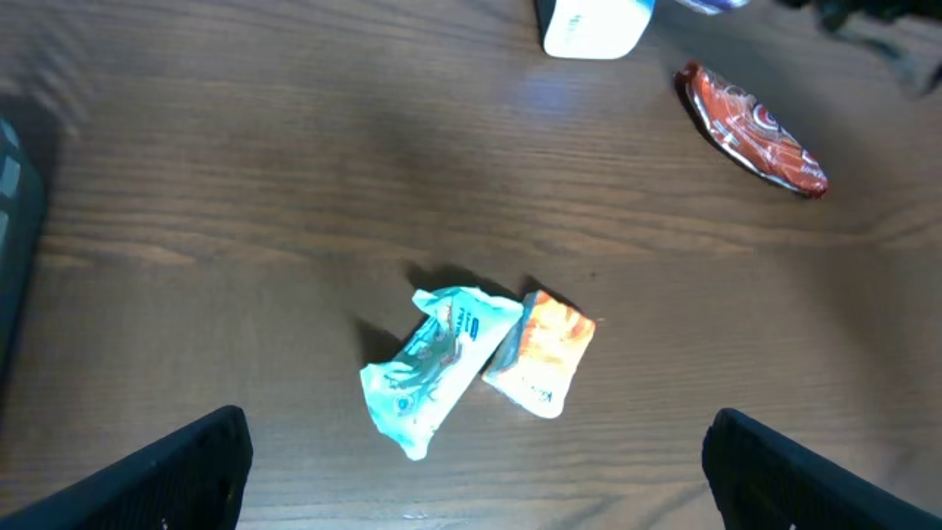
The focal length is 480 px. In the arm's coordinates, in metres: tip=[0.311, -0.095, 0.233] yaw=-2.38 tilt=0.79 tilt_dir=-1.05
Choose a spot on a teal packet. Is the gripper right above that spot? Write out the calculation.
Teal packet: at (414, 384)
Where the gripper would land: (392, 420)
Offset right in the picture: about 0.012 m
Offset up in the picture: about 0.022 m
Picture right, in the arm's axes = (cos(yaw), sin(yaw)) = (cos(-2.38), sin(-2.38)) = (-0.724, -0.690)
Picture up, in the arm's axes = (-sin(yaw), cos(yaw)) = (0.690, -0.724)
Move = offset right * picture right + offset up * picture up = 0.012 * (-0.724, -0.690) + 0.022 * (0.690, -0.724) = (0.006, -0.024) m
Goal = tip + move = (0.311, -0.095) + (0.006, -0.024) = (0.317, -0.119) m
Distance to move = sqrt(0.006^2 + (-0.024)^2) = 0.025 m
Lined up (within 0.02 m)? 0.025 >= 0.02, so no
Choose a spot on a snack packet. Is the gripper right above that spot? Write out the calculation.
Snack packet: at (532, 370)
Where the gripper would land: (392, 420)
Offset right in the picture: about 0.089 m
Offset up in the picture: about 0.033 m
Picture right, in the arm's axes = (cos(yaw), sin(yaw)) = (cos(-2.38), sin(-2.38)) = (-0.724, -0.690)
Picture up, in the arm's axes = (-sin(yaw), cos(yaw)) = (0.690, -0.724)
Move = offset right * picture right + offset up * picture up = 0.089 * (-0.724, -0.690) + 0.033 * (0.690, -0.724) = (-0.042, -0.085) m
Goal = tip + move = (0.311, -0.095) + (-0.042, -0.085) = (0.269, -0.180) m
Distance to move = sqrt((-0.042)^2 + (-0.085)^2) = 0.095 m
Lined up (within 0.02 m)? 0.095 >= 0.02, so no
